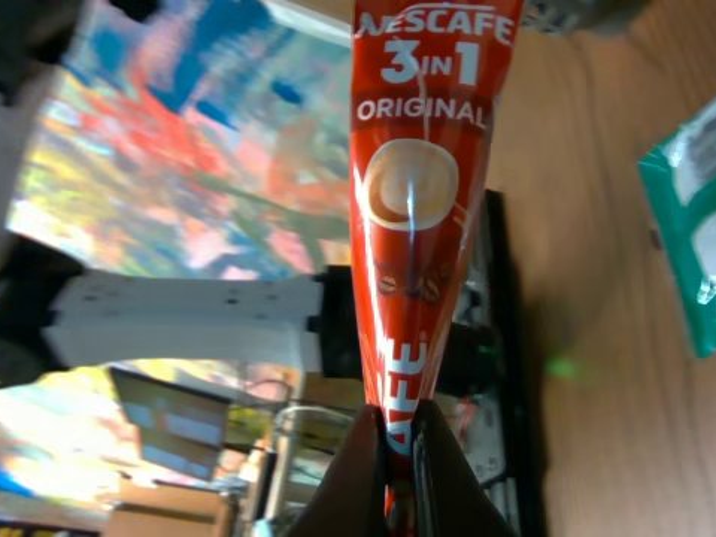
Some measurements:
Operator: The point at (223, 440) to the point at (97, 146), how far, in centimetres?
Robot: 111.3
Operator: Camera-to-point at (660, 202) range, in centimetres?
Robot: 27.6
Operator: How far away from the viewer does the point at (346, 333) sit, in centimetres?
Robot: 35.7
